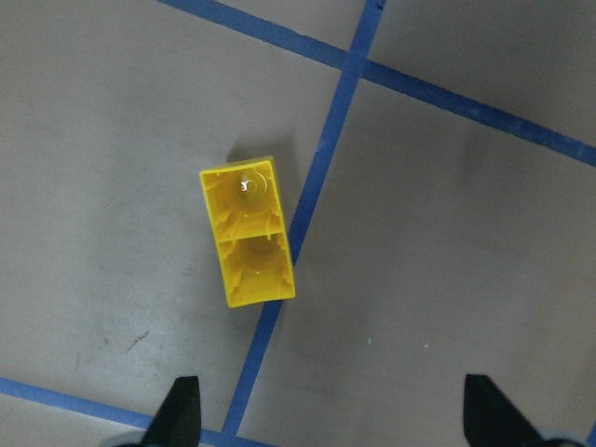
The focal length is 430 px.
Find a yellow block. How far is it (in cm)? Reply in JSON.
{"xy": [240, 190], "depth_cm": 22.9}
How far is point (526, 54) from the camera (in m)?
0.238
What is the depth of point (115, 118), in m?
0.231
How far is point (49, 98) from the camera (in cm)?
22.6
